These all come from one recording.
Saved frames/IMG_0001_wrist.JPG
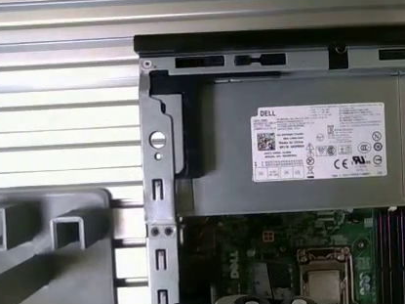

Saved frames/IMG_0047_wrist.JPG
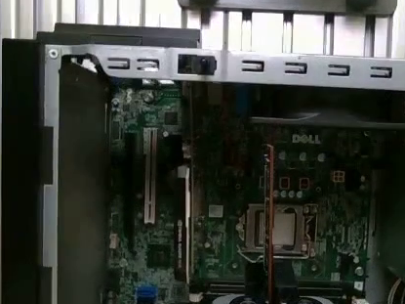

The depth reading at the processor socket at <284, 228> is 35 cm.
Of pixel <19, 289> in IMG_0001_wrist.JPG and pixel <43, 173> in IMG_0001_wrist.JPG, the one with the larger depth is pixel <43, 173> in IMG_0001_wrist.JPG.
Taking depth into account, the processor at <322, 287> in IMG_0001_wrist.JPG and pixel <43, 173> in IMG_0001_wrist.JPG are 29 cm apart.
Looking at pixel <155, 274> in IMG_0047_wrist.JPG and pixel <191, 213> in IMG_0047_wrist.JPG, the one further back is pixel <155, 274> in IMG_0047_wrist.JPG.
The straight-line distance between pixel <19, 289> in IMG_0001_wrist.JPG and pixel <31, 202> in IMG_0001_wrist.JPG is 9 cm.
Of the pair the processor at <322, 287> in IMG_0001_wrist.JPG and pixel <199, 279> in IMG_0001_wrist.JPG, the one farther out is the processor at <322, 287> in IMG_0001_wrist.JPG.
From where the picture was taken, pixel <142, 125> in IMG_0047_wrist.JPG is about 36 cm away.
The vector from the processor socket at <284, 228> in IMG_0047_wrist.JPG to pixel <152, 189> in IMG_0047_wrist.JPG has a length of 13 cm.
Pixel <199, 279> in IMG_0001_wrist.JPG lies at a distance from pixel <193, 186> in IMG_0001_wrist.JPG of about 6 cm.
